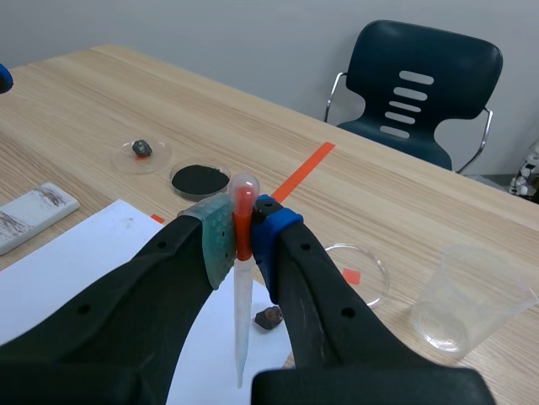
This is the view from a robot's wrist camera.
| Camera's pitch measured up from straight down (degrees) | 47 deg |
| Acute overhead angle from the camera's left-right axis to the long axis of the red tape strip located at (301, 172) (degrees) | 58 deg |
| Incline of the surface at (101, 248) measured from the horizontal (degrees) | 0 deg |
